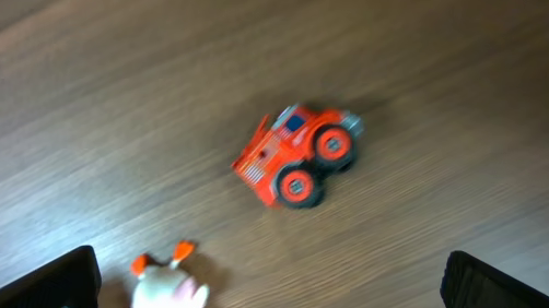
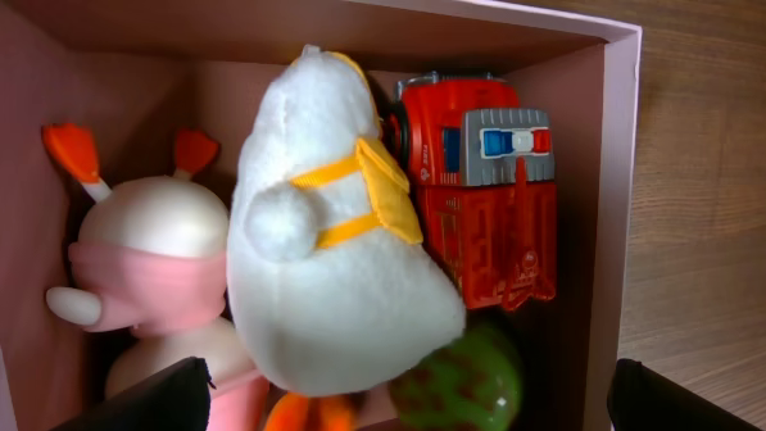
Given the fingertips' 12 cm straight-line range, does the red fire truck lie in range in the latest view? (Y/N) Y
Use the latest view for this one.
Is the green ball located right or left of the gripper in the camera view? right
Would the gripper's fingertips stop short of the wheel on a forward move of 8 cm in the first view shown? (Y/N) Y
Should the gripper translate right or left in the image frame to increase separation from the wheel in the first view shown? left
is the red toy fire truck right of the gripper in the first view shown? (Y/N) Y
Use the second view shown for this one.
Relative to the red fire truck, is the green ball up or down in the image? down
